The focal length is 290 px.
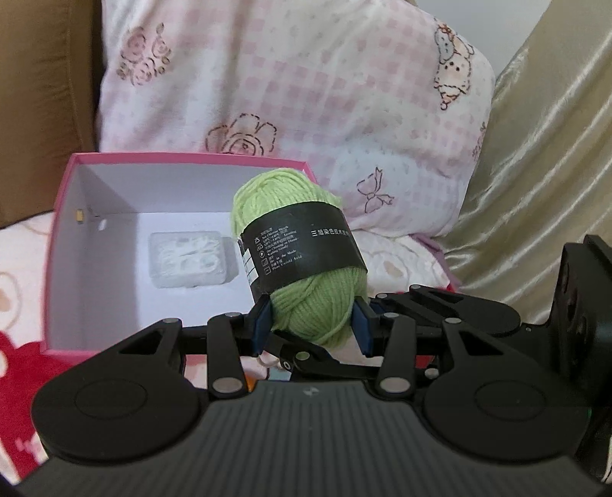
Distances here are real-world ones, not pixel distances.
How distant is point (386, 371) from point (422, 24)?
0.420 meters

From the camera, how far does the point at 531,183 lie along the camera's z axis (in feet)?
1.958

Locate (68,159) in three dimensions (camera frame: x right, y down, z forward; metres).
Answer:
(-0.285, -0.090, 0.240)

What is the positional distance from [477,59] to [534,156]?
40.1cm

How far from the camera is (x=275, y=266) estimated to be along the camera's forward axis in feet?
0.444

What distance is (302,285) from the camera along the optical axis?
130 millimetres

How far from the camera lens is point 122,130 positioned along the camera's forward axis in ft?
0.881

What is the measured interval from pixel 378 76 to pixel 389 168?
5.52 inches

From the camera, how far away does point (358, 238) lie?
0.462 meters

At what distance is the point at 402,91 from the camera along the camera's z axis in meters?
0.343

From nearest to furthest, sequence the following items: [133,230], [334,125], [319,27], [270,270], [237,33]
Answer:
[270,270] → [237,33] → [319,27] → [133,230] → [334,125]

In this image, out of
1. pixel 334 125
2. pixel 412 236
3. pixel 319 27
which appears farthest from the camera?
pixel 412 236

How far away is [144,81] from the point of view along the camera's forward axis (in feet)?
0.787

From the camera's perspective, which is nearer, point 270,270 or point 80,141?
point 270,270

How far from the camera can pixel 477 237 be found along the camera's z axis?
2.525ft

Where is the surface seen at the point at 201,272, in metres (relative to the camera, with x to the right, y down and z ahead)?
(-0.119, 0.042, 0.301)

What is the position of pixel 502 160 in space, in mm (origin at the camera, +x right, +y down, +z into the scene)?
(536, -207, 636)

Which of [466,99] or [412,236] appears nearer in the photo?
[466,99]

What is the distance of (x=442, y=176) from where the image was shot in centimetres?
45.1

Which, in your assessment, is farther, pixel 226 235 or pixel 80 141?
pixel 226 235

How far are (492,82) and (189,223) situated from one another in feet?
1.807

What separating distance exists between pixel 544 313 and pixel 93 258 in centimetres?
90.5

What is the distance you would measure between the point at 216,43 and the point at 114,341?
0.332m
